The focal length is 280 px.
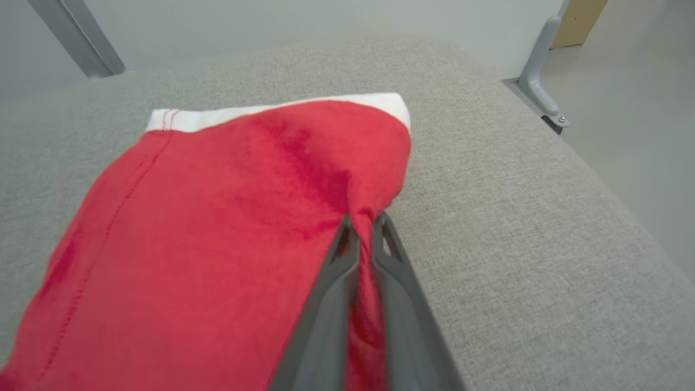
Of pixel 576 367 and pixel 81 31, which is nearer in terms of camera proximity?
pixel 576 367

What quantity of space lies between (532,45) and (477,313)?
0.83 meters

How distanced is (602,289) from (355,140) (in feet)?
0.51

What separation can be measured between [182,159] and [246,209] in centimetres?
5.4

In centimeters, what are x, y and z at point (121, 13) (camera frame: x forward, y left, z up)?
(47.8, 38.5, 31.1)

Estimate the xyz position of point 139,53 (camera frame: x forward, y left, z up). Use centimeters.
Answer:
(53.3, 39.1, 26.8)

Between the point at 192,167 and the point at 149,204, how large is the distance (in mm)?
28

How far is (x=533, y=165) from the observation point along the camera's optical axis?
202 millimetres

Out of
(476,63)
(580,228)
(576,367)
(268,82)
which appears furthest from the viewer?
(476,63)

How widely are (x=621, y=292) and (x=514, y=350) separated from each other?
74 millimetres

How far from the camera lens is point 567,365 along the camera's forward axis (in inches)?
4.91

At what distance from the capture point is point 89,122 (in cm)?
22.4

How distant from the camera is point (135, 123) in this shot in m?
0.22

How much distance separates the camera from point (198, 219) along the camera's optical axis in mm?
142

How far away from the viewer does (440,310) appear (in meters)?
0.14

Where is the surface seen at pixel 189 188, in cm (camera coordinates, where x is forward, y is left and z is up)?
(15.1, 8.3, 0.4)

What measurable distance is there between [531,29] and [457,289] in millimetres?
791

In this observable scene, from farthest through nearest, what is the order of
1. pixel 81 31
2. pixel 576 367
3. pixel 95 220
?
1. pixel 81 31
2. pixel 95 220
3. pixel 576 367

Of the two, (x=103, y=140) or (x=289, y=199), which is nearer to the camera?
(x=289, y=199)

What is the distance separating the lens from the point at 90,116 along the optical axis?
9.01 inches

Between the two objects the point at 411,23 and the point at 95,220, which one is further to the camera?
the point at 411,23

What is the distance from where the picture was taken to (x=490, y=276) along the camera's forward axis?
0.497 ft

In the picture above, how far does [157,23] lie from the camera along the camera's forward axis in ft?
1.65
